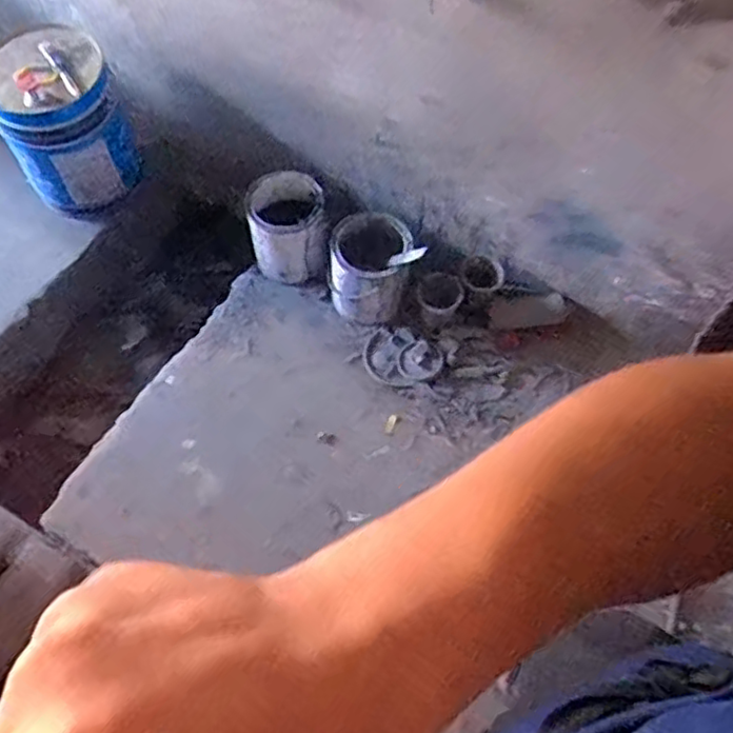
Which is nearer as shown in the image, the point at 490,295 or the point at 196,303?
the point at 490,295

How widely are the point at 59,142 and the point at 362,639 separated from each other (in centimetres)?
168.8

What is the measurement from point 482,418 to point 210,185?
1.034m

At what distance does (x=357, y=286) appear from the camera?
61.55 inches

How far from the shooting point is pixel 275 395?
156.4 cm

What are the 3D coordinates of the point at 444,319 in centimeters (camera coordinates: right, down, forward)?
(18.4, -11.0, 163.3)

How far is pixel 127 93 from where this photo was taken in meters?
1.825

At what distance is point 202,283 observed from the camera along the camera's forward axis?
1.958 meters

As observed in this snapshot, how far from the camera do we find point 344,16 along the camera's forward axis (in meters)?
1.294

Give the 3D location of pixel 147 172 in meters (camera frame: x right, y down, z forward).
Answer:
(-0.566, -0.504, 1.796)

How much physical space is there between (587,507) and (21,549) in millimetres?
1406

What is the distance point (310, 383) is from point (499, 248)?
58.3 cm

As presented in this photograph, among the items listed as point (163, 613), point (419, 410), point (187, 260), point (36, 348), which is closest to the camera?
point (163, 613)

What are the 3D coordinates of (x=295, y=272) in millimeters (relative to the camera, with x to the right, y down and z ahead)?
(-165, -219, 1617)

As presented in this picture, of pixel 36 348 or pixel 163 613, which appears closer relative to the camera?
pixel 163 613

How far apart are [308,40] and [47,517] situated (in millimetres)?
1138

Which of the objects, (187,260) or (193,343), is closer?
(193,343)

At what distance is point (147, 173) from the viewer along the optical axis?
179.6 cm

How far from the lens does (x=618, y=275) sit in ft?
5.086

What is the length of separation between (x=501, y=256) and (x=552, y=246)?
7.89 inches

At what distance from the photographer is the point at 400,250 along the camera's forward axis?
1509 millimetres

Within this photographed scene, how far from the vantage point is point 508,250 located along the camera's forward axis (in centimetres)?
174.3

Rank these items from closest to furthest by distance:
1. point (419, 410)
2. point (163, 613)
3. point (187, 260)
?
point (163, 613) → point (419, 410) → point (187, 260)
